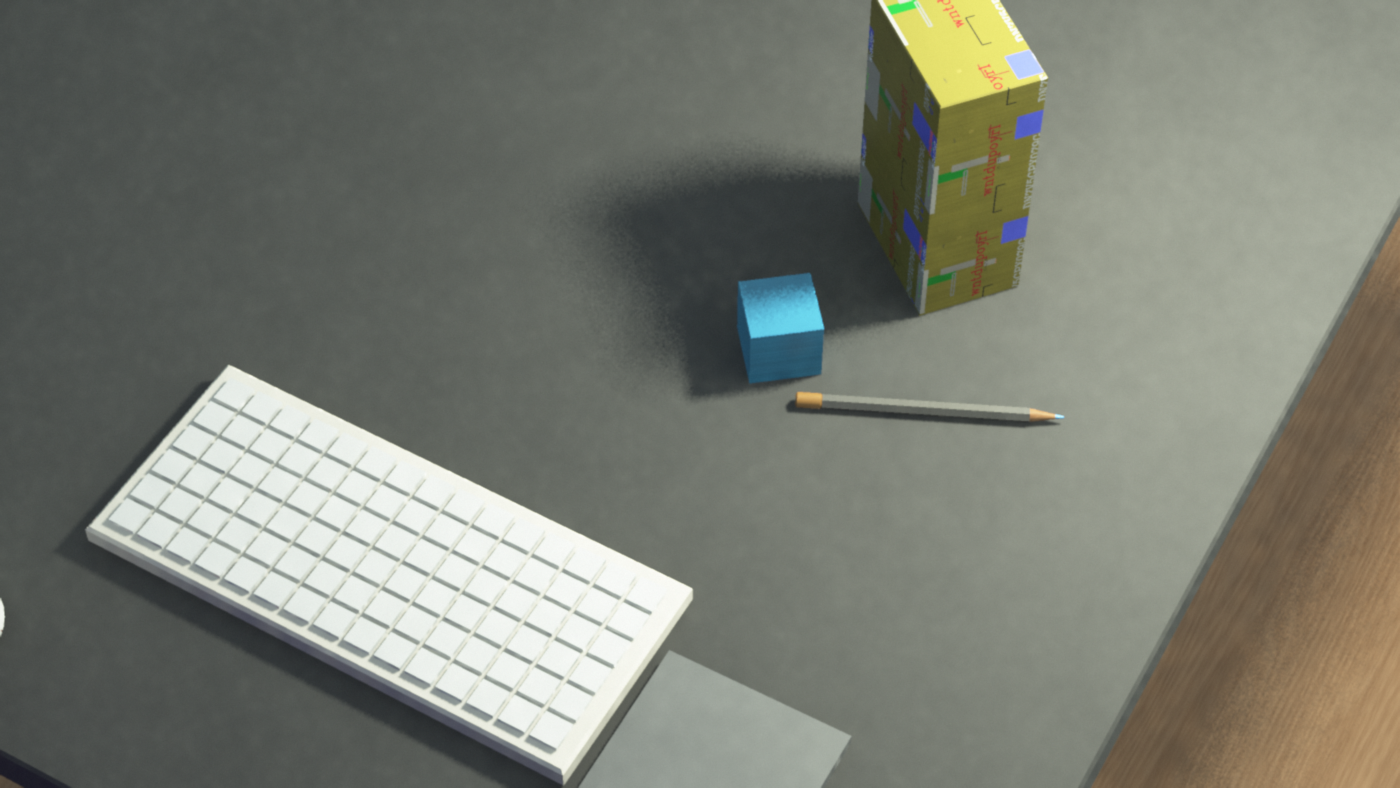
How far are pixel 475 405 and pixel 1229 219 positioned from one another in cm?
46.0

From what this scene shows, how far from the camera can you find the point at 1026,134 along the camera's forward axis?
150.5 cm

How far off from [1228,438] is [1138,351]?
0.08 metres

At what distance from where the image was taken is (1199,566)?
1493mm

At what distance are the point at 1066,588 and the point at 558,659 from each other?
27.5cm

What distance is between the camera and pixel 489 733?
4.640 ft

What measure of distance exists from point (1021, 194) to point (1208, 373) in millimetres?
150

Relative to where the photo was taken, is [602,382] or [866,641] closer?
[866,641]

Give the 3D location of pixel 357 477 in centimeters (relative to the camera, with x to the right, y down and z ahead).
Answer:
(-18.6, 4.5, 150.8)

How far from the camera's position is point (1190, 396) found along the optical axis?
1563mm

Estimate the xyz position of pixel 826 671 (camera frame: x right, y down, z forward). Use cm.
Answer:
(6.6, 14.5, 145.3)

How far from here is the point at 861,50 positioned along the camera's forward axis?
1.73 m

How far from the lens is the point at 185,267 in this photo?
162.0cm

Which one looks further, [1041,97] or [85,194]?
[85,194]

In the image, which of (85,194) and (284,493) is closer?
(284,493)

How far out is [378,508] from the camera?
149.5 centimetres

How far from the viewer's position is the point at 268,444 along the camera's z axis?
4.991ft
